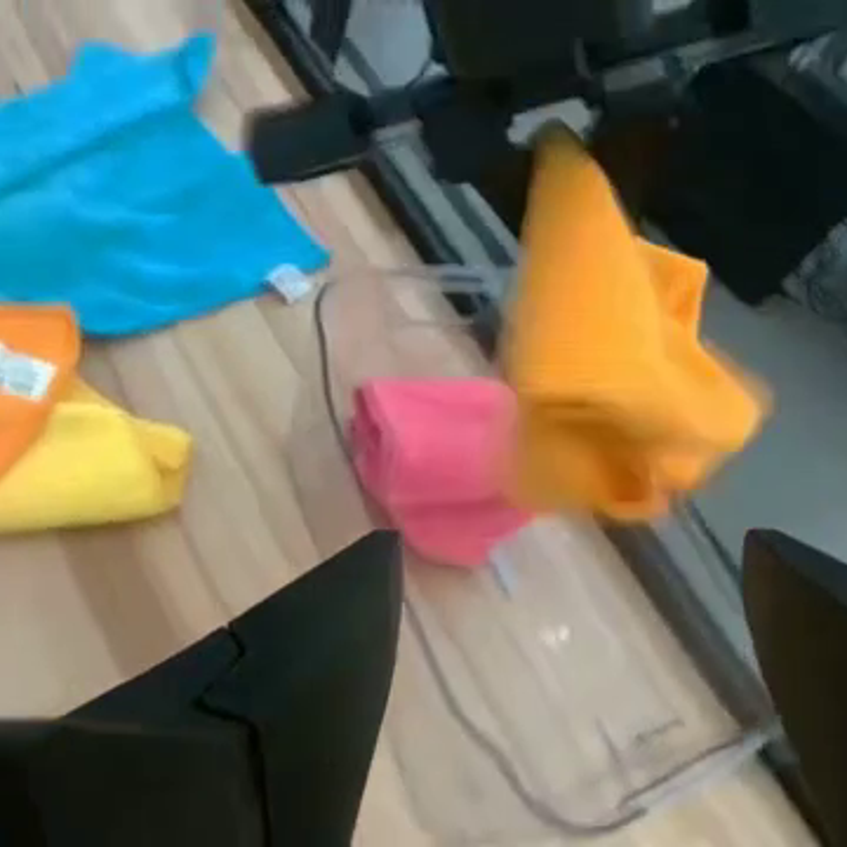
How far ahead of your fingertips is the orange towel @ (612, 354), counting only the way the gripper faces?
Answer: Around 10.5 centimetres.
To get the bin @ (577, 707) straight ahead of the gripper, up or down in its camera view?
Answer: Down.
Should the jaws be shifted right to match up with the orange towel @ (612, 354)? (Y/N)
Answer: Y.
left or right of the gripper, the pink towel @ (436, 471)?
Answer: Left.
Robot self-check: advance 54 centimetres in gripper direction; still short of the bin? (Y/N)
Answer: N.
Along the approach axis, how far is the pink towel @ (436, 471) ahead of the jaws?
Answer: Around 24.9 centimetres.
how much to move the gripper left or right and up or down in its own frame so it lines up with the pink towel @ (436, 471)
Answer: 4.9 centimetres left / 9.7 centimetres down.
